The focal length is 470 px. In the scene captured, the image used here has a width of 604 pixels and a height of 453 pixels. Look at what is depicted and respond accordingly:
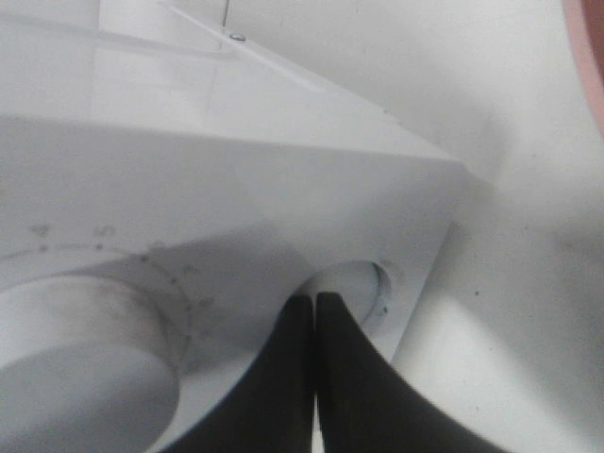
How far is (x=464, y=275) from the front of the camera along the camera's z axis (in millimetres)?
147

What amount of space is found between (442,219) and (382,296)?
0.087 feet

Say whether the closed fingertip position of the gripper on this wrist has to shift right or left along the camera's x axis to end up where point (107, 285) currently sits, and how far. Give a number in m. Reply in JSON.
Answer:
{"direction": "left", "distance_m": 0.035}

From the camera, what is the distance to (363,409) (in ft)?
0.232

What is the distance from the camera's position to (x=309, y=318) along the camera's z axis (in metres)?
0.104

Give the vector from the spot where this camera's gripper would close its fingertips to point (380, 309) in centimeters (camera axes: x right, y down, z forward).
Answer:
(2.2, -0.4, 1.0)

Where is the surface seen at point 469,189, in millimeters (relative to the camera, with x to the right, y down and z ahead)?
(52, -6, 147)

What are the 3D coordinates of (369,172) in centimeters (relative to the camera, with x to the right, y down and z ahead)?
(1.5, -0.8, 10.5)

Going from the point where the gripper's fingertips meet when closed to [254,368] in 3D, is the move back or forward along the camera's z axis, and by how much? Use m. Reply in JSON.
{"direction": "back", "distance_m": 0.036}

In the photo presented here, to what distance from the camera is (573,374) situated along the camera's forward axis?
0.117 meters

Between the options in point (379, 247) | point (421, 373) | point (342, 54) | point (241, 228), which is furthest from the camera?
point (342, 54)

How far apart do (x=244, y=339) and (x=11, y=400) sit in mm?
49

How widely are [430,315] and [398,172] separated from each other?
0.070 metres

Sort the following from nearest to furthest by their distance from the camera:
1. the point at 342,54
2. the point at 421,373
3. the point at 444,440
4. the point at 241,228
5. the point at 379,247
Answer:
the point at 444,440, the point at 241,228, the point at 379,247, the point at 421,373, the point at 342,54

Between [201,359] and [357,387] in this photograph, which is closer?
[357,387]

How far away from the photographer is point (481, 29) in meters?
0.148

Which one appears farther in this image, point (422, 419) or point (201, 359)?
point (201, 359)

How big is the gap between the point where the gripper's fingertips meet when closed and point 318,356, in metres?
0.022

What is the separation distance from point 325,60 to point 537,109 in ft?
0.393

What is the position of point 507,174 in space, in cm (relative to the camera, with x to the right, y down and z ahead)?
(5.9, -1.0, 13.6)

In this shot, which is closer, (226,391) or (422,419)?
(422,419)

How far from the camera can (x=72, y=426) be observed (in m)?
0.079

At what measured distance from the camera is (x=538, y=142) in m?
0.129

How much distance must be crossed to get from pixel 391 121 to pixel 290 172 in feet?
0.211

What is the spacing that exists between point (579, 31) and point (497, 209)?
0.062m

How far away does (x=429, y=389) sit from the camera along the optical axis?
0.516 ft

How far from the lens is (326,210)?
0.104 m
